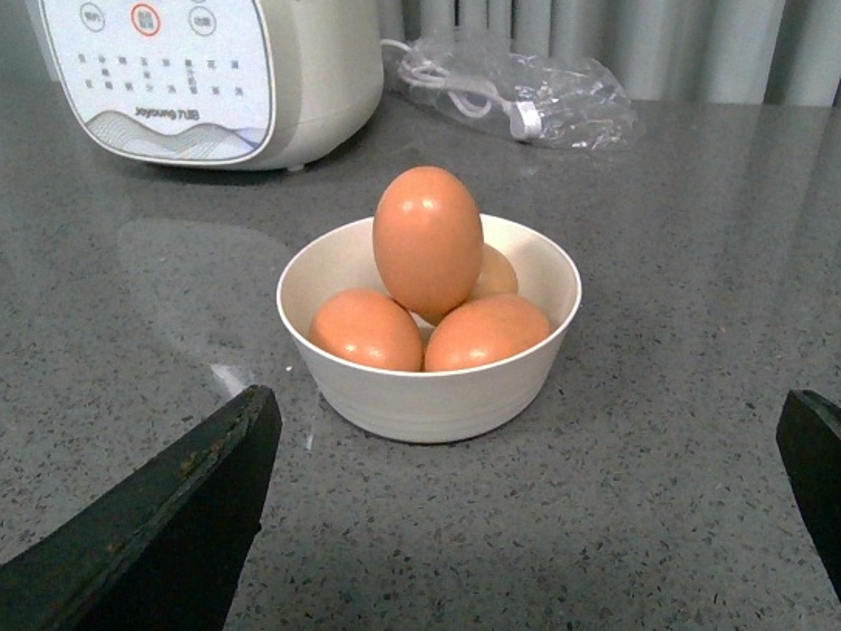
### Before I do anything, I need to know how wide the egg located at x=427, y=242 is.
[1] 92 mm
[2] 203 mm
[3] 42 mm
[3] 42 mm

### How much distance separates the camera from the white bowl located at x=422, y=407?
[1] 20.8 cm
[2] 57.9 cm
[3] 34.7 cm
[1] 20.8 cm

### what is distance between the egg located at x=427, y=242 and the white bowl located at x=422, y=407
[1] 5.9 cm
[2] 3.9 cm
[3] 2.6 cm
[1] 5.9 cm

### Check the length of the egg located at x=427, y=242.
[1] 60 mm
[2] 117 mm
[1] 60 mm

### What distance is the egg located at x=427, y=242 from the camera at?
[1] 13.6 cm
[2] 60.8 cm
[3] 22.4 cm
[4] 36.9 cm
[3] 22.4 cm

